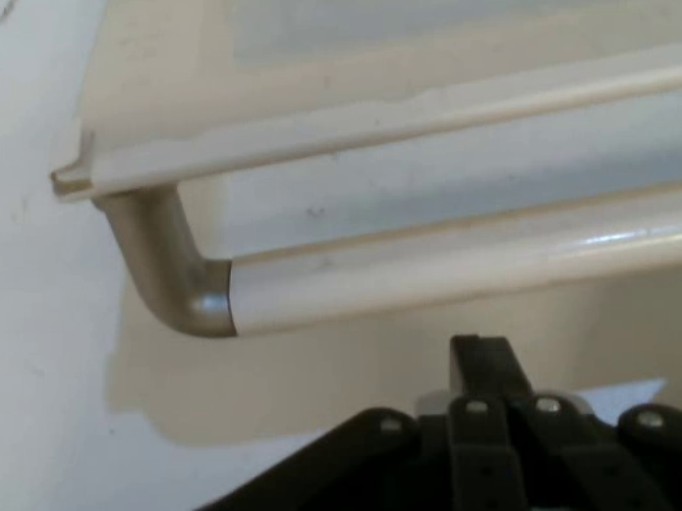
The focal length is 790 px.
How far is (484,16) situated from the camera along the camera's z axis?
33.0 cm

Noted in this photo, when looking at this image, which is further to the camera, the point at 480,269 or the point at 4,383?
the point at 4,383

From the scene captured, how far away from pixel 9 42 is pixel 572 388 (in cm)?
28.4

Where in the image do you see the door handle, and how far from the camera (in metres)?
[470, 275], 0.197 metres

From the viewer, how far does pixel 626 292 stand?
0.915 feet

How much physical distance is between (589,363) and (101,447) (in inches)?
6.72

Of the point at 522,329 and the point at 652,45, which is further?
the point at 522,329

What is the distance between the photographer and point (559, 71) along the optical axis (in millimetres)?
165

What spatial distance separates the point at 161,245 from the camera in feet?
0.622

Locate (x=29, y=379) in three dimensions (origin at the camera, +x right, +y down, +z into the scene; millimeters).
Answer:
(-114, 46, 294)

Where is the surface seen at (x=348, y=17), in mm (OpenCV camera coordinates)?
(3, -102, 340)

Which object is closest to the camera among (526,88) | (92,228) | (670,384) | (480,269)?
(526,88)

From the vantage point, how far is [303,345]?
0.940 feet

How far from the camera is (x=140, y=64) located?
197 mm

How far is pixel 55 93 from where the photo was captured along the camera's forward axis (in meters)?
0.348

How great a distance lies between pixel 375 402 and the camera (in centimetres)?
27.4

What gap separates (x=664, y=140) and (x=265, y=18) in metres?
0.171

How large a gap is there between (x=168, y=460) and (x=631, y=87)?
0.640 feet
